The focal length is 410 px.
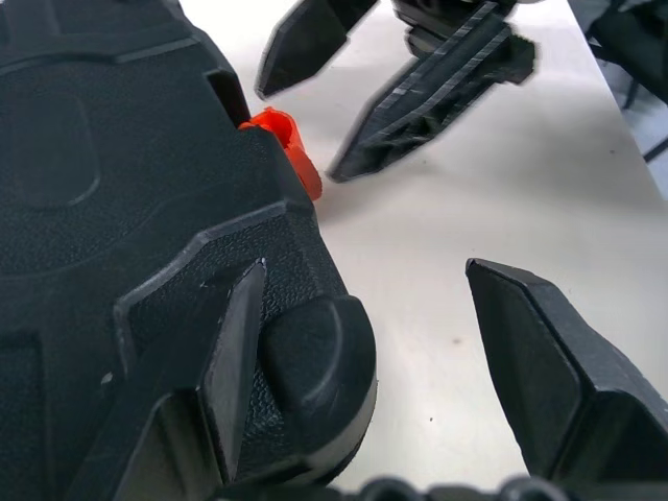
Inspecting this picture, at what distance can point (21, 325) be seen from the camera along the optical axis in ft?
0.305

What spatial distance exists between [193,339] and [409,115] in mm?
96

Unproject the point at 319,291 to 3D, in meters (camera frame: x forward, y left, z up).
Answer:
(0.101, 0.003, -0.010)

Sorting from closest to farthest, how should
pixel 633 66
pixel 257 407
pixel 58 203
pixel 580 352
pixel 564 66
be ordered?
pixel 580 352 → pixel 257 407 → pixel 58 203 → pixel 564 66 → pixel 633 66

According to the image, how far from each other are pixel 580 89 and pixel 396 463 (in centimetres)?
25.1

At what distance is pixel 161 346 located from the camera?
70 millimetres

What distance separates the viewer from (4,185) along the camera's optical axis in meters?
0.119

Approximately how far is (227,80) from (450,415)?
146 millimetres

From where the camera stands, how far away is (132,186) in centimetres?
12.0

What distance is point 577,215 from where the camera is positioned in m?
0.191

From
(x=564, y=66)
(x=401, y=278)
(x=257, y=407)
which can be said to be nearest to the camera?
(x=257, y=407)

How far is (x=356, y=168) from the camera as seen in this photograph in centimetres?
14.8

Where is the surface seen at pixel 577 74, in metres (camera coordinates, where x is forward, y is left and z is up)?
(0.263, -0.159, 0.116)

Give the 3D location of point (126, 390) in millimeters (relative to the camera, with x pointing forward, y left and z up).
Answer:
(62, 31, -21)

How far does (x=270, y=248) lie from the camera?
0.109m

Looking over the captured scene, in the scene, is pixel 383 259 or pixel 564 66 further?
pixel 564 66

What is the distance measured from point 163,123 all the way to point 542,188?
0.566 ft

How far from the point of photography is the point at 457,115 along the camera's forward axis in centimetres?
14.6

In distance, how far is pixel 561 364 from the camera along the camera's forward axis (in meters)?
0.065

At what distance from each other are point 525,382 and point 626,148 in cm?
21.0

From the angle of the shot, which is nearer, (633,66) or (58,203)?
(58,203)

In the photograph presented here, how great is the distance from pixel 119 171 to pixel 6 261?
38 millimetres

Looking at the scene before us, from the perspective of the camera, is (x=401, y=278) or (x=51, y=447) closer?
(x=51, y=447)
